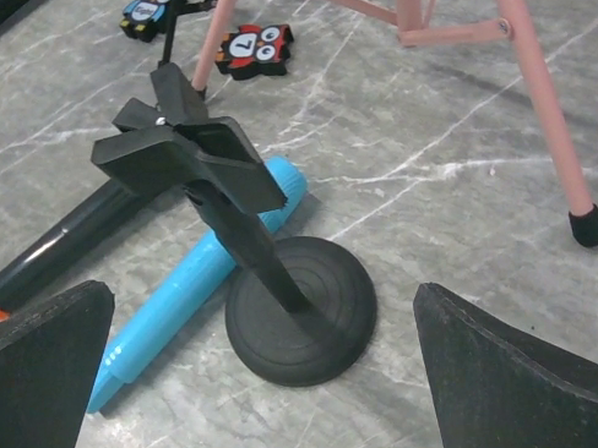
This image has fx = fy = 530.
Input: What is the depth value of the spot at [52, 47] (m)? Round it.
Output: 0.62 m or so.
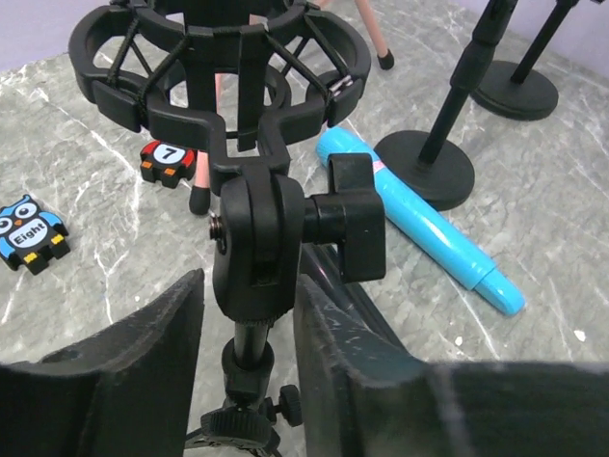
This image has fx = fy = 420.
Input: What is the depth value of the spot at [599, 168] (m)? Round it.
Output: 0.51 m or so.
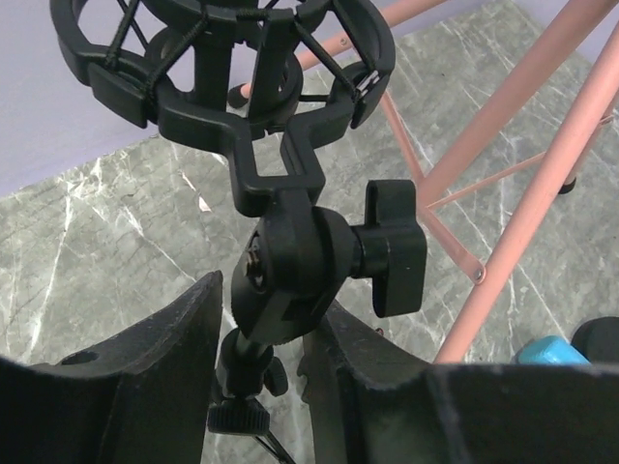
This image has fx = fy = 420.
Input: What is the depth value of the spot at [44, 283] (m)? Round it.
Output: 0.29 m or so.
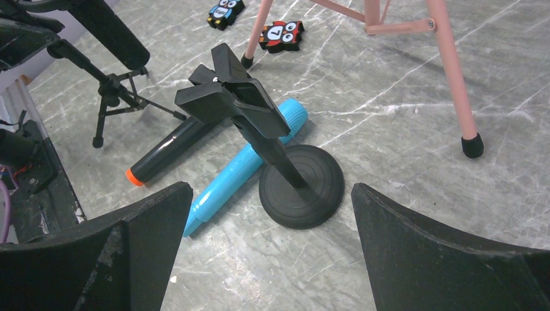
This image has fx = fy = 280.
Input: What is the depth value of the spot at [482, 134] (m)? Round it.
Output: 0.32 m or so.
